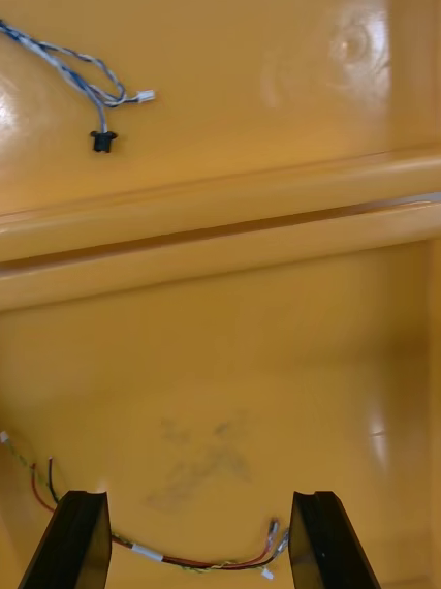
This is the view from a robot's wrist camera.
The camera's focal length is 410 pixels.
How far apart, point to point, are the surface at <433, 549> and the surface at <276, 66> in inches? 13.6 inches
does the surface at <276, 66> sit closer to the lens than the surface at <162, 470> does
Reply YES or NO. YES
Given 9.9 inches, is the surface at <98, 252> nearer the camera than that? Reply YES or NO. YES
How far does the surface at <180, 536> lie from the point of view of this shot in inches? 11.2 inches
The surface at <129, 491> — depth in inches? 10.7 inches
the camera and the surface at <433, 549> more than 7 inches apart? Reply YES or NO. YES
